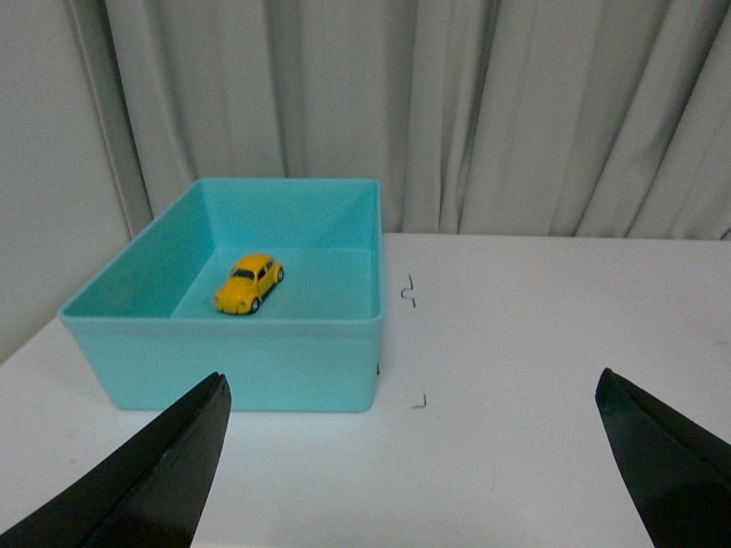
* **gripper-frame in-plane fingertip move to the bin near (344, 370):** 0.025 m to the left, 0.174 m down.
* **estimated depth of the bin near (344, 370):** 0.364 m.
